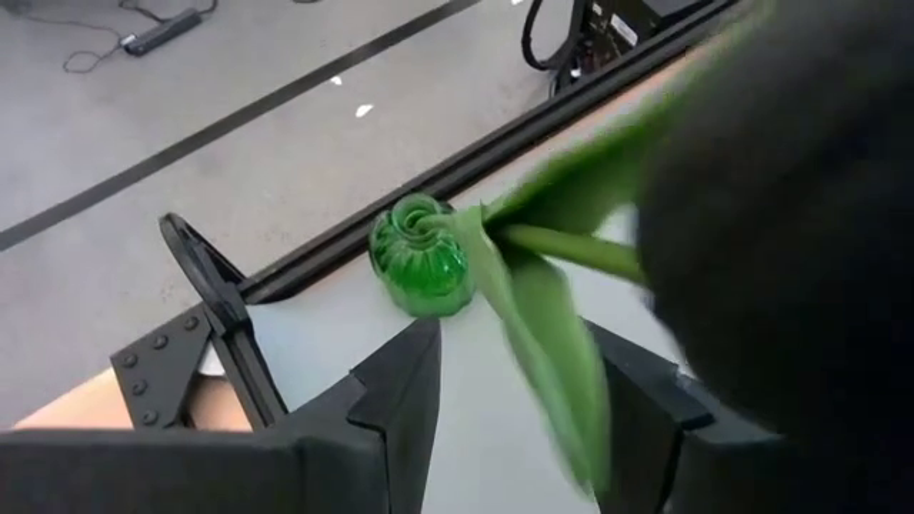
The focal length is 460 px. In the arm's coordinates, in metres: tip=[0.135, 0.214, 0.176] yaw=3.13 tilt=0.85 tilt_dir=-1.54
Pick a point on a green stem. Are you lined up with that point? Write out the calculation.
Green stem: pixel (550, 246)
Where the gripper would land if lowered straight down: (503, 342)
Offset right in the picture ≈ 0.007 m
Offset up in the picture ≈ 0.002 m
Picture right, in the arm's axes = (cos(yaw), sin(yaw)) = (cos(3.13), sin(3.13)) = (-1.000, 0.012)
Picture up, in the arm's axes = (-sin(yaw), cos(yaw)) = (-0.012, -1.000)
Move = offset right × picture right + offset up × picture up = 0.007 × (-1.000, 0.012) + 0.002 × (-0.012, -1.000) = (-0.007, -0.002) m
Goal = tip + move = (0.135, 0.214) + (-0.007, -0.002) = (0.128, 0.212) m
Distance to move = √((-0.007)² + (-0.002)²) = 0.007 m
Lined up (within 0.02 m)? 0.007 < 0.02, so yes
